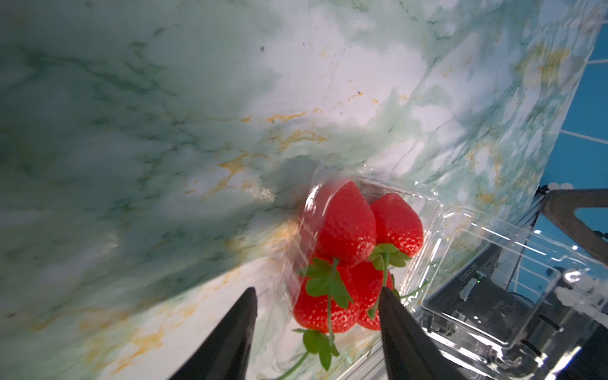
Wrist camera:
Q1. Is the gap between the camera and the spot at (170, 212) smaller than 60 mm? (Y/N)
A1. N

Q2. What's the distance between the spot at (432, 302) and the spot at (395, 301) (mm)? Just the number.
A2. 264

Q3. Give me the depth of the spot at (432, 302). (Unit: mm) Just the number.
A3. 286

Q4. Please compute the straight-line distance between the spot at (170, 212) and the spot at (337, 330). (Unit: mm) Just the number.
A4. 103

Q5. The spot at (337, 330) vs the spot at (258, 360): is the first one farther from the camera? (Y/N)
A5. N

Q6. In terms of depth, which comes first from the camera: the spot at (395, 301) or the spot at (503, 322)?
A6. spot at (395, 301)

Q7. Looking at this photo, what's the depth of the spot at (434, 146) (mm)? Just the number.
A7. 171

